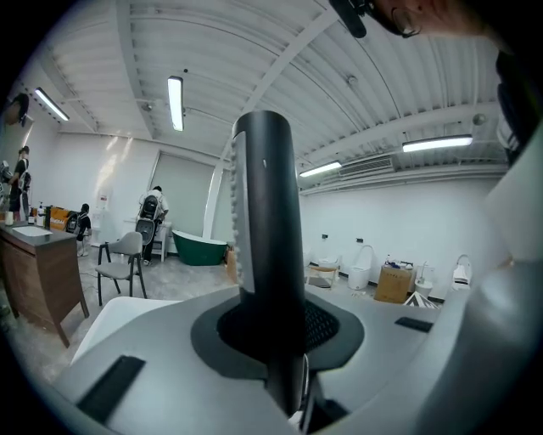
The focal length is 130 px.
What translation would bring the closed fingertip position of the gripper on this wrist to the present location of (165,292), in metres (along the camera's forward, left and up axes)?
(1.151, 1.450, -0.921)

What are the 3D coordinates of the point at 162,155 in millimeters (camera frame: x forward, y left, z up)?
(2469, 2843, 1646)

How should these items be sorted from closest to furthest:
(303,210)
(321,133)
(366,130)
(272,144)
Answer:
1. (272,144)
2. (366,130)
3. (321,133)
4. (303,210)

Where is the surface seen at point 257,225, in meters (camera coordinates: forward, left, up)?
(0.069, 0.009, -0.003)

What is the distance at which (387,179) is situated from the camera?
2297 millimetres

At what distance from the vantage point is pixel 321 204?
4228 millimetres

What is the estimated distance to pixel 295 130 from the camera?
2090mm

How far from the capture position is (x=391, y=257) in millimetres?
2306

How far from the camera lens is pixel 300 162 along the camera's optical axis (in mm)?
3032

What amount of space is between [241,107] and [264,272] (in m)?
2.483

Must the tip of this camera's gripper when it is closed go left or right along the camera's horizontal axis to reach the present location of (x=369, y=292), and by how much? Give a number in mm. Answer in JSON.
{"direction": "right", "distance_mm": 2053}

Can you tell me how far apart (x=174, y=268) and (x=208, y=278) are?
756mm

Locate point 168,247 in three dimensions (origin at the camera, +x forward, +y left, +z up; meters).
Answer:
(2.522, 2.507, -0.675)

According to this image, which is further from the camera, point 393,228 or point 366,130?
point 393,228

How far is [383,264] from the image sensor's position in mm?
2433

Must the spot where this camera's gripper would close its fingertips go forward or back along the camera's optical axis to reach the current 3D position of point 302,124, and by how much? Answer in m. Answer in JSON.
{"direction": "forward", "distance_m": 1.794}

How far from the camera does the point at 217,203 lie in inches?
130.69

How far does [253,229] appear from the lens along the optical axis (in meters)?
0.070

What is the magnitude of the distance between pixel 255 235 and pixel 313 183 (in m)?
4.718

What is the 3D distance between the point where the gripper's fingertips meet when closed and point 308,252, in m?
4.178

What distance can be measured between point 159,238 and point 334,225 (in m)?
4.489

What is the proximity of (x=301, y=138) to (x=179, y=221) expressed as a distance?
3377 millimetres

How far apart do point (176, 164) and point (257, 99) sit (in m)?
2.638

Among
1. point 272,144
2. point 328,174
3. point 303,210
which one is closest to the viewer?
point 272,144

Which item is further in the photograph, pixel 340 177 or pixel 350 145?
pixel 340 177

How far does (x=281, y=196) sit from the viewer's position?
7.0 cm

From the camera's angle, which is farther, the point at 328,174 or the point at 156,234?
the point at 328,174
